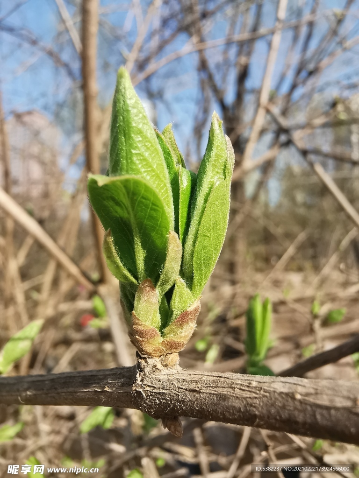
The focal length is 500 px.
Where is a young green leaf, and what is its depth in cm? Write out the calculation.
Position in the image: (200, 201)
Edge pixels: (195, 297), (216, 114)
Size in pixels = √((216 − 195)² + (297 − 114)²) = 184 px
Actual size ≈ 2.6 cm
Distance = focal length × actual size / size in pixels = 500 × 2.6 / 184 = 7.1 cm
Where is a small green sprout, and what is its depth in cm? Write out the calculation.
Position in the image: (160, 221)
Edge pixels: (121, 67), (167, 352)
Size in pixels = √((167 − 121)² + (352 − 67)²) = 289 px
Actual size ≈ 4.1 cm
Distance = focal length × actual size / size in pixels = 500 × 4.1 / 289 = 7.1 cm
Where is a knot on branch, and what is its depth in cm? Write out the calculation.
Position in the image: (145, 386)
Edge pixels: (149, 356), (175, 436)
Size in pixels = √((175 − 149)² + (436 − 356)²) = 84 px
Actual size ≈ 1.2 cm
Distance = focal length × actual size / size in pixels = 500 × 1.2 / 84 = 7.1 cm
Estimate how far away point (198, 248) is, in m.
0.07
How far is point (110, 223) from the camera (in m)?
0.07
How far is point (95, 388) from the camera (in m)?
0.07
